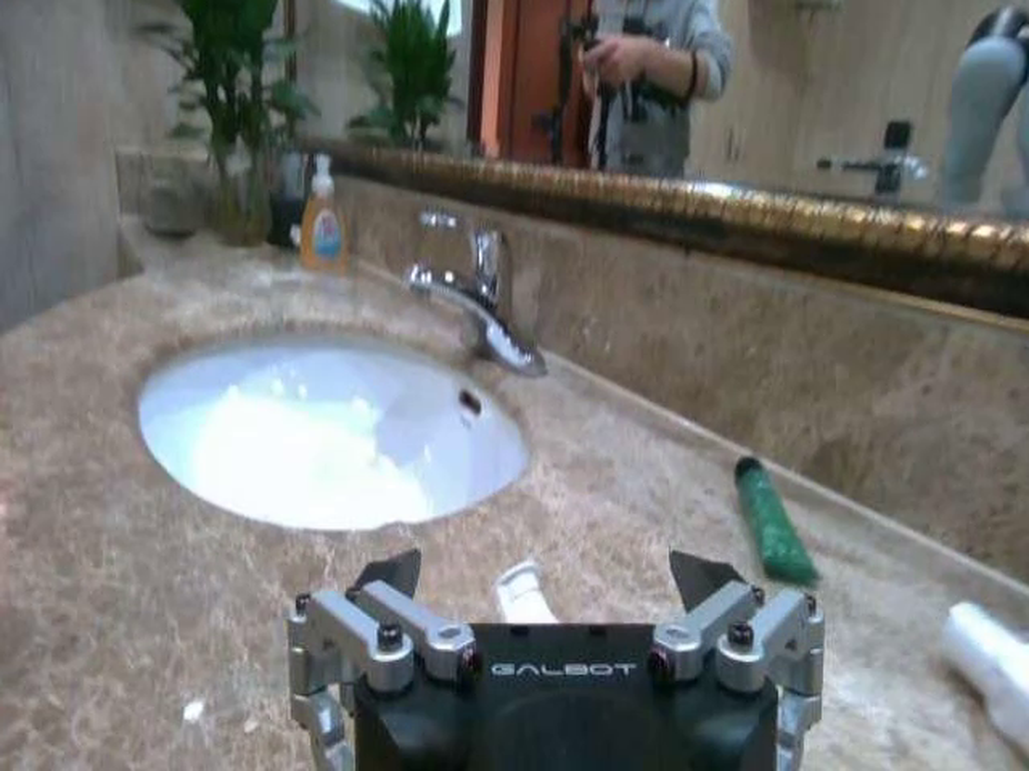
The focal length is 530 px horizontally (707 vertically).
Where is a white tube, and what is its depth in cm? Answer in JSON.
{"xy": [520, 598], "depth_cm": 29.6}
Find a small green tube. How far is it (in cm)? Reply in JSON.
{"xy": [788, 562], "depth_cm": 33.2}
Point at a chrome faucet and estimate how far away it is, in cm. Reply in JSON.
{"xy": [484, 296], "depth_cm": 61.7}
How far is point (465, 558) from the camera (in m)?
0.321
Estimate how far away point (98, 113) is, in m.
1.223
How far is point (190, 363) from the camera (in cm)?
58.4
